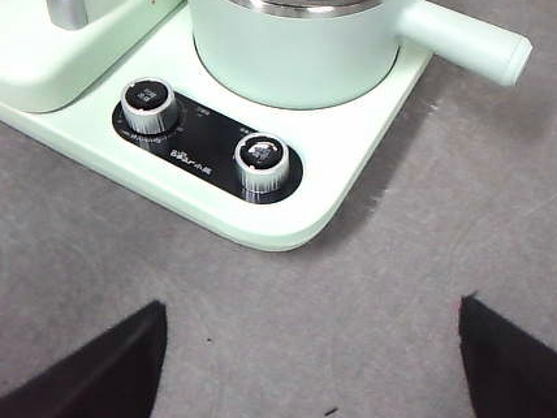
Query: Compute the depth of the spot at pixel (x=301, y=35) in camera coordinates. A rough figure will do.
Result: 13 inches
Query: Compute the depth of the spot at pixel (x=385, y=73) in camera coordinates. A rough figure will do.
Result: 16 inches
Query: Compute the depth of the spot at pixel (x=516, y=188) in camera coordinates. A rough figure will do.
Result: 17 inches
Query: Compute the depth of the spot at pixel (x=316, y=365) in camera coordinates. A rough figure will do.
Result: 14 inches
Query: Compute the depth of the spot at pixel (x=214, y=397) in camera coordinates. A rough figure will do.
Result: 14 inches
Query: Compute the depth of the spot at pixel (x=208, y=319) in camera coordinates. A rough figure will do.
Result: 15 inches
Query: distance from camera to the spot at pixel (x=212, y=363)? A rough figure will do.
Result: 14 inches
